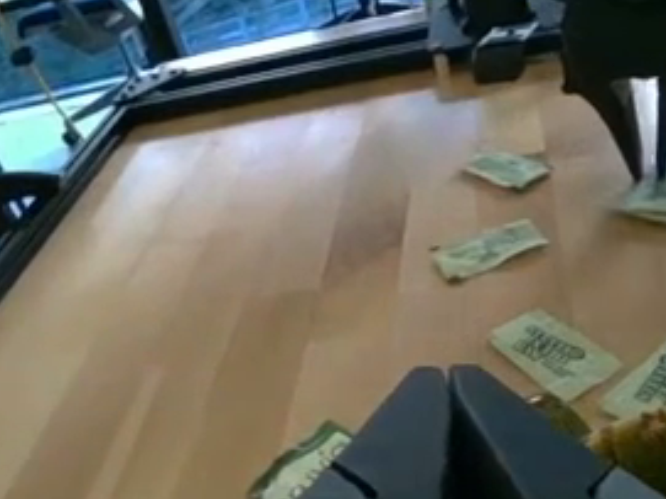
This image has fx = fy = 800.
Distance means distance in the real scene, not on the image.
Give an estimate of the distance between point 450,293 and point 23,141. Answer: Approximately 340.1 cm
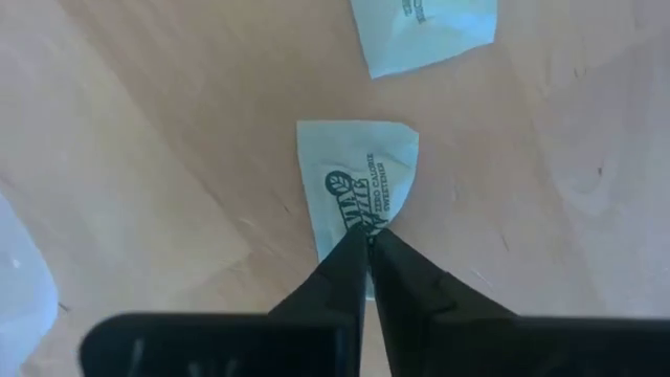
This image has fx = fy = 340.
Give an estimate of the distance between point 43,40 and point 639,213. Answer: Approximately 18.5 cm
